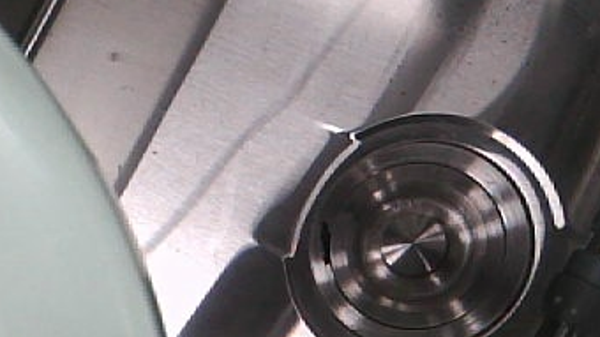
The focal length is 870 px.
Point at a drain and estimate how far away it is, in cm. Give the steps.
Position in the image: (422, 230)
Opposite edges: (316, 193), (522, 295)
Apparent size = √((522 − 316)² + (295 − 193)²) = 230 px
True size ≈ 11.7 cm
Distance from the camera = focal length × true size / apparent size = 870 × 11.7 / 230 = 44.3 cm
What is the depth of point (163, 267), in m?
0.50
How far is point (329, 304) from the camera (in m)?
0.46
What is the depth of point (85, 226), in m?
0.12
